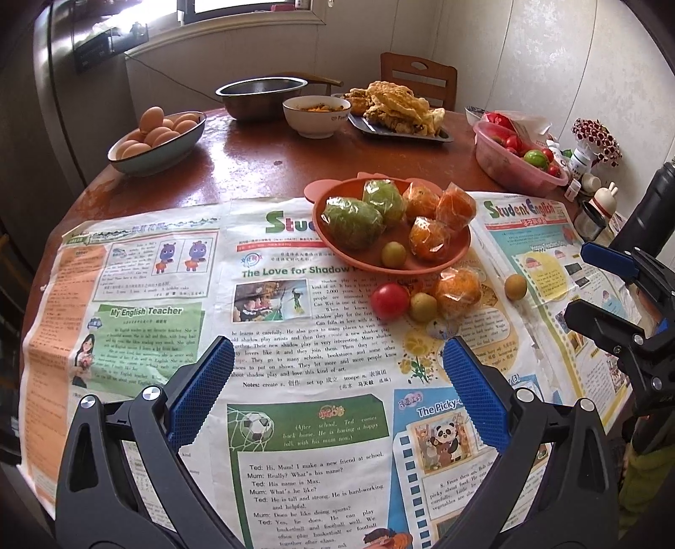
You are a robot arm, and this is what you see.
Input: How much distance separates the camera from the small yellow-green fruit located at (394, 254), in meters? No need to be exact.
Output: 0.21 m
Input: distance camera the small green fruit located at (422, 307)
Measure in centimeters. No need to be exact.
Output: 18 cm
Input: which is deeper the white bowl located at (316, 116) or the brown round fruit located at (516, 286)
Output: The white bowl
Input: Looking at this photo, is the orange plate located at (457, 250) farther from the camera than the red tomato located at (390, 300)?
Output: Yes
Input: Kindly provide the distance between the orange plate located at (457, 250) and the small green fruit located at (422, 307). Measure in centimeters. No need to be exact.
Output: 8 cm
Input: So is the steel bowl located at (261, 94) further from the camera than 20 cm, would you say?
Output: Yes
